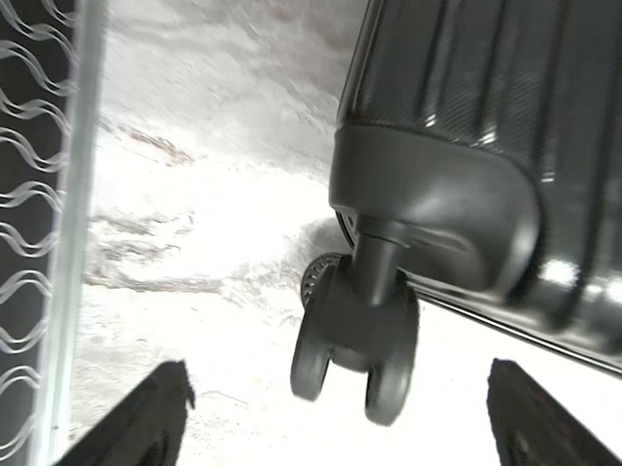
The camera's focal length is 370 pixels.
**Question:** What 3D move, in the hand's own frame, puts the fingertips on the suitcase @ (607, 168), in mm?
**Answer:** right by 81 mm, up by 39 mm, forward by 41 mm

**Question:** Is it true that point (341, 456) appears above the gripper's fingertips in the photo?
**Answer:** no

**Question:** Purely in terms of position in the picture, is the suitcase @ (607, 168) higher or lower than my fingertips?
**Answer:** higher

